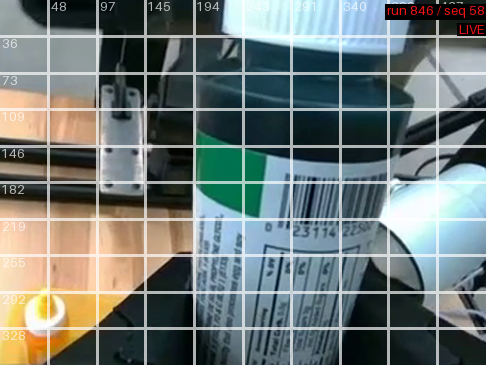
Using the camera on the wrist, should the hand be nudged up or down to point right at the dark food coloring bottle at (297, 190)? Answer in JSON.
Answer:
{"estimate": "up"}
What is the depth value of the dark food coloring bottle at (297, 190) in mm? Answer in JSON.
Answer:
{"estimate_mm": 66}
